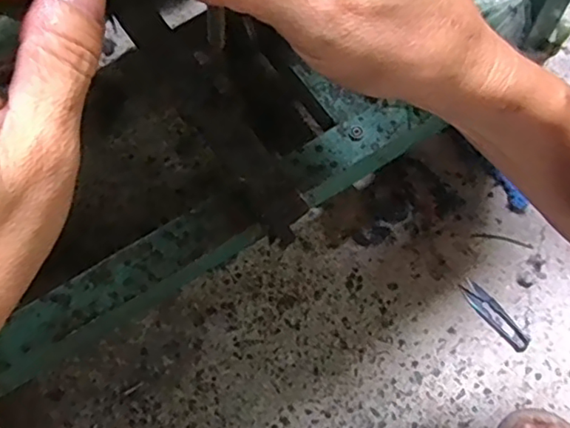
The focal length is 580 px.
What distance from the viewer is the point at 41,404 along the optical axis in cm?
66.9

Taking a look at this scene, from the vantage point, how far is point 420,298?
2.315ft

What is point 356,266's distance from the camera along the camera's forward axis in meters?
0.722

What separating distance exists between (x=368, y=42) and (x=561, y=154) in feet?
0.375

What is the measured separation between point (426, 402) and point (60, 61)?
604 mm

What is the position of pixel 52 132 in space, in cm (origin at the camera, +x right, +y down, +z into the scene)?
(-6.2, -2.2, 15.6)

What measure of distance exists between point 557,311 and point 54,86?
0.672 metres

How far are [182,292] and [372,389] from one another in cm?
25.7

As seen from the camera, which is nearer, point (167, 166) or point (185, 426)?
point (185, 426)

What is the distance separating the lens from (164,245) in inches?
23.52

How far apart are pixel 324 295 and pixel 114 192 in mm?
309

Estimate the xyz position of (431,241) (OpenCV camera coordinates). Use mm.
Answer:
(184, 35, 732)

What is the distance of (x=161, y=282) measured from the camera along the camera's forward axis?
1.929 ft

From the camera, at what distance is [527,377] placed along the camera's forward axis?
0.665 metres

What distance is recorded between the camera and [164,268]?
23.20 inches

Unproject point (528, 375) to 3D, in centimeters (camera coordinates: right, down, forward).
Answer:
(27.8, 18.4, 66.6)

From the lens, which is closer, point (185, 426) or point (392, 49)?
point (392, 49)

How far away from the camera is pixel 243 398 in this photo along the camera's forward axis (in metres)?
0.670

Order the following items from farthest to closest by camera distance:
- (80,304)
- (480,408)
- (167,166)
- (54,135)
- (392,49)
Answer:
(167,166)
(480,408)
(80,304)
(392,49)
(54,135)

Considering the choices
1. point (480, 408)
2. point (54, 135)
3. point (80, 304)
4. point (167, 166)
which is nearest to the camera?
point (54, 135)

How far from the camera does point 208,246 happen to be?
1.961 feet

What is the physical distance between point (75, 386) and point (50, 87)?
603mm

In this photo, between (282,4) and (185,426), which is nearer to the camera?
(282,4)
